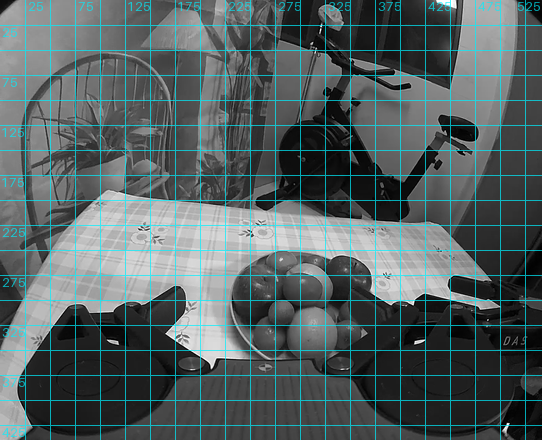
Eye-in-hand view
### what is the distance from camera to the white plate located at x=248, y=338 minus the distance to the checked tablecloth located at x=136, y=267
-7.0 centimetres.

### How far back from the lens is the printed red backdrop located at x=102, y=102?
40.1 centimetres.

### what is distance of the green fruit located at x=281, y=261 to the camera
32.7 centimetres.

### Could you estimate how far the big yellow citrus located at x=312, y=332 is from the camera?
23.6 centimetres.

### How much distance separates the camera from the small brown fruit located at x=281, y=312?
24.9 centimetres.

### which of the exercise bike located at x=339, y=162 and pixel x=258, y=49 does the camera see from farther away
The exercise bike located at x=339, y=162.

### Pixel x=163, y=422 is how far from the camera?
3.7 centimetres.

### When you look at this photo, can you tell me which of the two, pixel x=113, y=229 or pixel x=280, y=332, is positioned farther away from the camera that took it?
Pixel x=113, y=229.

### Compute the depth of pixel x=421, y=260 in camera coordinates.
45.2 centimetres.

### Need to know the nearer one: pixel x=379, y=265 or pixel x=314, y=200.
Pixel x=379, y=265.

